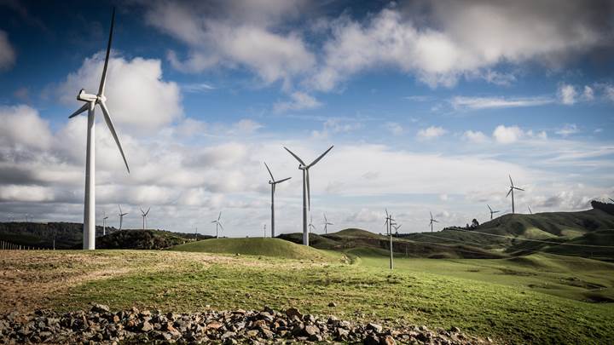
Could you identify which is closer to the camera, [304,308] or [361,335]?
[361,335]

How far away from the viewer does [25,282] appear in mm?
33781

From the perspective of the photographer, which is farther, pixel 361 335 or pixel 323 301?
pixel 323 301

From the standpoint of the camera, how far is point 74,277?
35.8m

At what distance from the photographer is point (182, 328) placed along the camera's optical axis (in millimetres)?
18719

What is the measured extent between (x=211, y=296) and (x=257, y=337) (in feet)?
38.3

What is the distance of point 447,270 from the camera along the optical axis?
75750 mm

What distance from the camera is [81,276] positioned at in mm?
36125

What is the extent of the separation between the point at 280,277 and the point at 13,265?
25.5 m

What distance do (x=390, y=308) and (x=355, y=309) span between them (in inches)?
103

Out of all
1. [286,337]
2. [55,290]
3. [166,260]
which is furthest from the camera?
[166,260]

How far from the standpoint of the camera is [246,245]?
75.3 m

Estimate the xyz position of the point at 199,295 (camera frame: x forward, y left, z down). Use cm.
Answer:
(2892, 752, 856)

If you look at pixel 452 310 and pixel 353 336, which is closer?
pixel 353 336

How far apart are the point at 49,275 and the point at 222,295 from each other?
1782 centimetres

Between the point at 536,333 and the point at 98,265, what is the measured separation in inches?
1511

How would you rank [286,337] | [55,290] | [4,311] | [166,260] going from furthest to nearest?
[166,260]
[55,290]
[4,311]
[286,337]

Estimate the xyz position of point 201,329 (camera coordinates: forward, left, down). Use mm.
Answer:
(18609, 4726, 7041)

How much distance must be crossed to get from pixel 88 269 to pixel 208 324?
25.1 metres

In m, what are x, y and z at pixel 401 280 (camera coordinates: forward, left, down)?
(39.28, -8.93, 10.26)

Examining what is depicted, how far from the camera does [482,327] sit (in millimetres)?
25047

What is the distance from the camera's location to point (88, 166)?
171 feet

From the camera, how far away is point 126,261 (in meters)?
44.9
